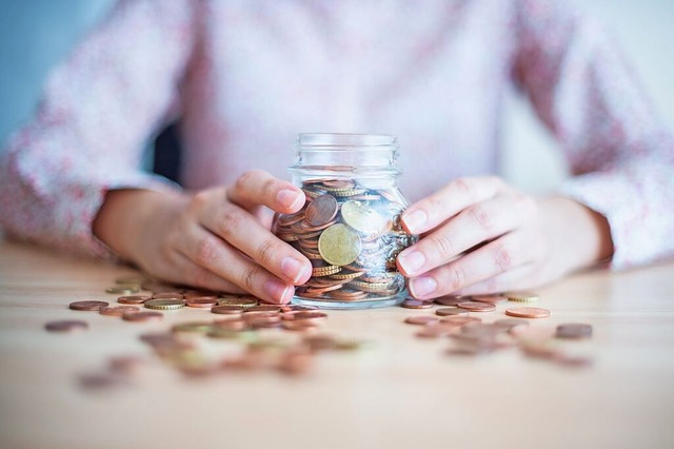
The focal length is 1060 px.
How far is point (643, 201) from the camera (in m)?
0.735
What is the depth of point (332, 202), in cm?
55.0
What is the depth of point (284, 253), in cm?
55.6
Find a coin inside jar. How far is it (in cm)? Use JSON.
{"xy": [339, 245], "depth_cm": 54.5}
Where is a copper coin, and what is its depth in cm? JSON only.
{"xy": [66, 326], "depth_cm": 51.3}
